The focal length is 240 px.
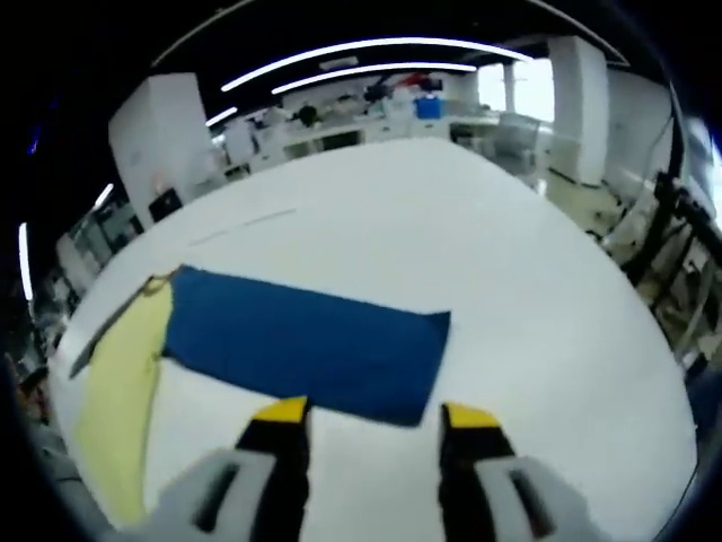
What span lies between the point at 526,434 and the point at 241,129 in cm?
272.5

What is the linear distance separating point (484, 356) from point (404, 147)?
2.449 feet

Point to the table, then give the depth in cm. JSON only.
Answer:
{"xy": [485, 248], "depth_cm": 22.8}

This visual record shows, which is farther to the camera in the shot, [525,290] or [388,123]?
[388,123]

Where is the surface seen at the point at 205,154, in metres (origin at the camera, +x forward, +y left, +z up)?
(1.783, 1.820, 1.520)

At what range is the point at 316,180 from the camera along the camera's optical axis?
525 mm

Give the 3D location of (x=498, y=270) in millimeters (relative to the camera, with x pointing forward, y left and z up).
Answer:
(203, -120, 21)

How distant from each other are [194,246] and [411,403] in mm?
522

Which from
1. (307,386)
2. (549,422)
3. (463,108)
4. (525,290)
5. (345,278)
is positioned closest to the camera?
(549,422)

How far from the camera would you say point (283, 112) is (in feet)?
10.407

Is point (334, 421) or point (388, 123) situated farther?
point (388, 123)

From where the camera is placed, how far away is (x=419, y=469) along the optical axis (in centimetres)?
10.3

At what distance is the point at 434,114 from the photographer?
1.830 m

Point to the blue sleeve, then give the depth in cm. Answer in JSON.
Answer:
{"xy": [299, 344], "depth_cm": 18.0}

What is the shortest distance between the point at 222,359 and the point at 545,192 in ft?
10.808

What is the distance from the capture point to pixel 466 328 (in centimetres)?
16.6

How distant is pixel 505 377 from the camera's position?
0.131m

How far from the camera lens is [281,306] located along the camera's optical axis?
0.216 meters

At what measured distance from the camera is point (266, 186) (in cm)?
60.2
